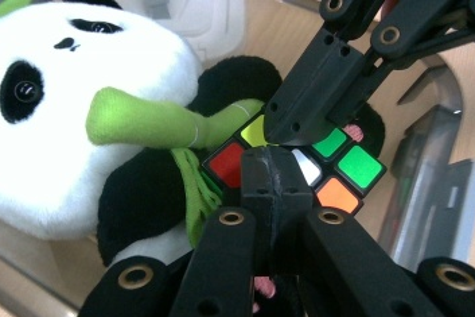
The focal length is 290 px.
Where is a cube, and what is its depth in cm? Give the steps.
Location: (342, 165)
Opposite edges: (345, 155), (374, 181)
Size in the image = √((374 - 345)² + (181 - 155)²) = 39 px
True size ≈ 1.3 cm
Depth = focal length · true size / size in the image = 290 · 1.3 / 39 = 9.7 cm
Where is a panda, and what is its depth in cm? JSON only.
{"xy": [53, 122], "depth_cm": 11.7}
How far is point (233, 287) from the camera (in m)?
0.051
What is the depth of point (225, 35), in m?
0.313
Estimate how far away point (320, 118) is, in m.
0.092
